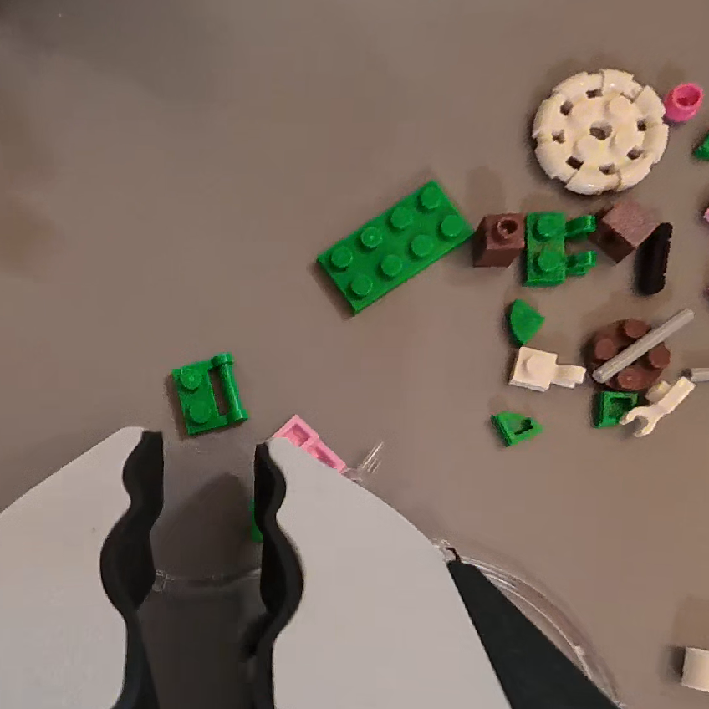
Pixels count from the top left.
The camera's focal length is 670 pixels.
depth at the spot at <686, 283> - 7 inches
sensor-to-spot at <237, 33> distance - 7 inches
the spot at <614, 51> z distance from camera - 8 inches
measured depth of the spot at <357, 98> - 7 inches
